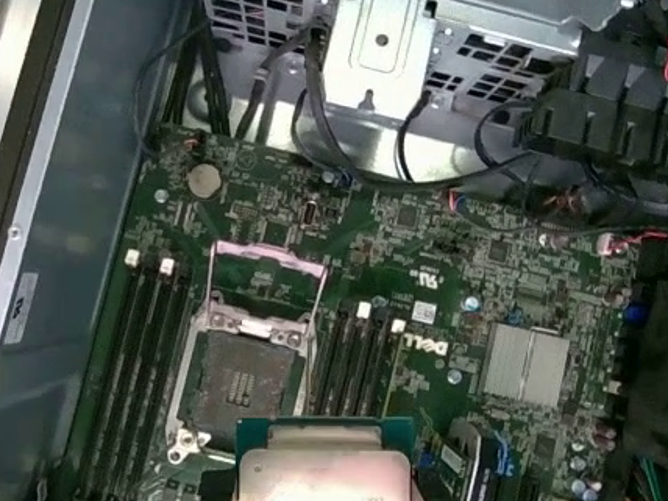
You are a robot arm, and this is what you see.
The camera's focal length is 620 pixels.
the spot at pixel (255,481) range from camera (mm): 148
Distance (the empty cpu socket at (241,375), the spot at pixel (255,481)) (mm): 214
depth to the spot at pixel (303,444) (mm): 162
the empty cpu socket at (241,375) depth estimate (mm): 359
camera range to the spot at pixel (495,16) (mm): 306
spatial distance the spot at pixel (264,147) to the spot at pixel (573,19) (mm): 178
